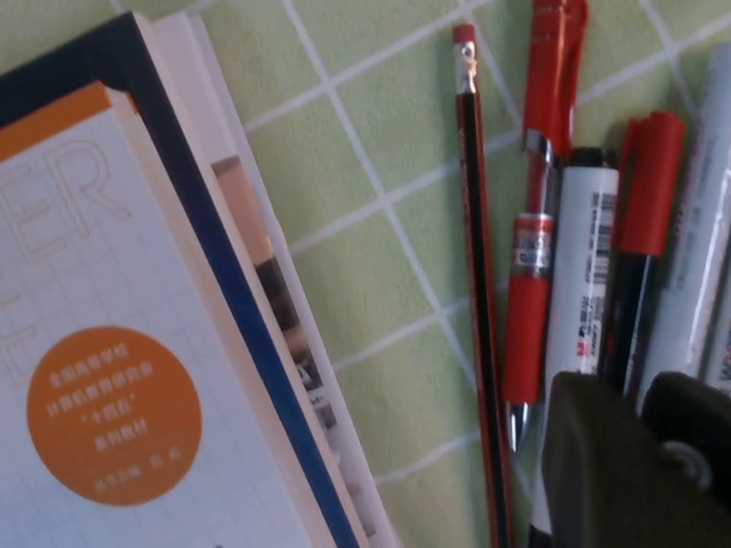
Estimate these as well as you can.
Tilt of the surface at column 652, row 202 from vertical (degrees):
79
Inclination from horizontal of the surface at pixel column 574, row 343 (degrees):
12
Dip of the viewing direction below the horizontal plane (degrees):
84
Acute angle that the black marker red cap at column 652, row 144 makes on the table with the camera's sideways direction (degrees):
83
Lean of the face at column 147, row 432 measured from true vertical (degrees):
89
